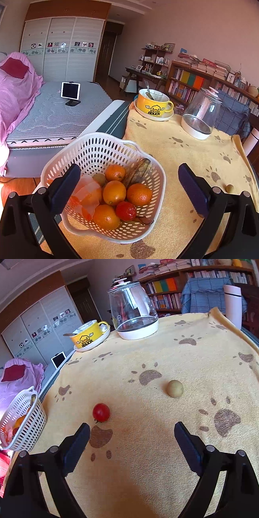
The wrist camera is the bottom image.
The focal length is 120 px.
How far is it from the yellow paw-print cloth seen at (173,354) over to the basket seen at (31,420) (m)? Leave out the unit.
0.336
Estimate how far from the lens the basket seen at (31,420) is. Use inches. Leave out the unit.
7.4
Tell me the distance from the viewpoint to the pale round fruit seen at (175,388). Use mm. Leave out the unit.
169
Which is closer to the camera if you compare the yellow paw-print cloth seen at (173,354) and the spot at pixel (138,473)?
spot at pixel (138,473)
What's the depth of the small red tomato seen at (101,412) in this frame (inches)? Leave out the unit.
7.2
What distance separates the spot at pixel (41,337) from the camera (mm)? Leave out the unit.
2619
